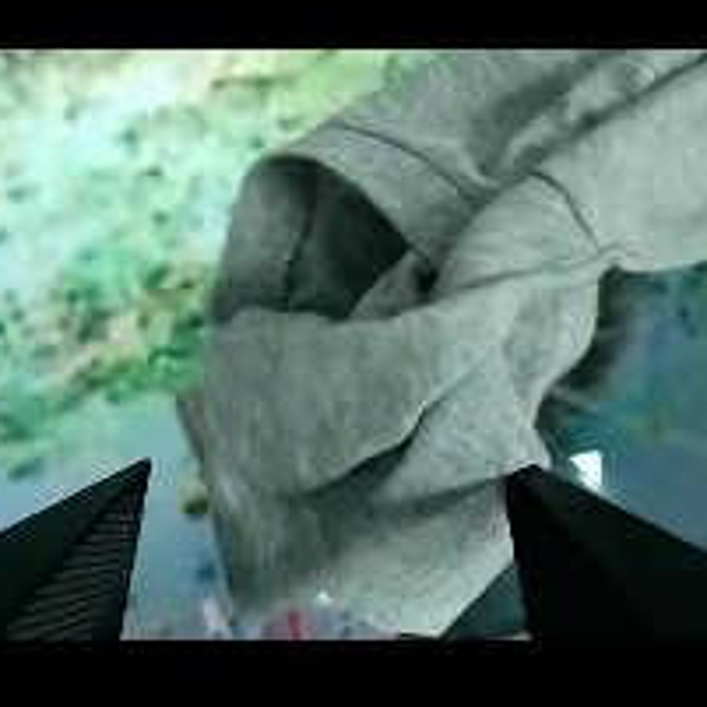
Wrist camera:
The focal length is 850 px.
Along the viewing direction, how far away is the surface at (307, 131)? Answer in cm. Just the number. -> 23.5
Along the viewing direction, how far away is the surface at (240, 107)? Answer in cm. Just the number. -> 22.8
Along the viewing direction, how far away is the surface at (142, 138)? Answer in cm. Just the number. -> 22.4
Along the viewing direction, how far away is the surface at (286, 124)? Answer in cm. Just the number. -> 23.4
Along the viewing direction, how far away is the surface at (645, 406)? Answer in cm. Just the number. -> 32.8
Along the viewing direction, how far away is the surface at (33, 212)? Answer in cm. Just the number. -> 22.3
